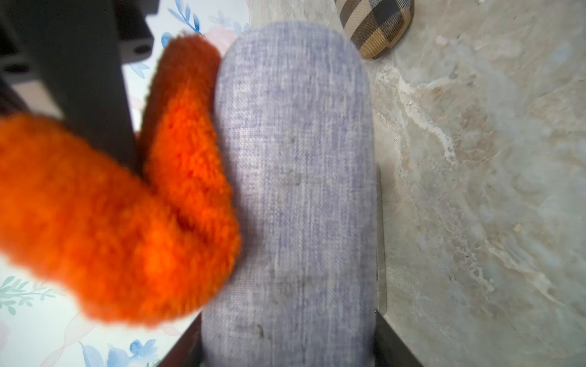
sensor-to-cloth near 133,228 distance: 5 centimeters
lens-to-point at 410,53 distance: 19 centimeters
the eyeglass case near 294,190 distance from viewpoint: 6 centimeters
the cloth near 133,228 ↔ the point at 276,199 distance: 4 centimeters
the point at 324,319 depth: 6 centimeters
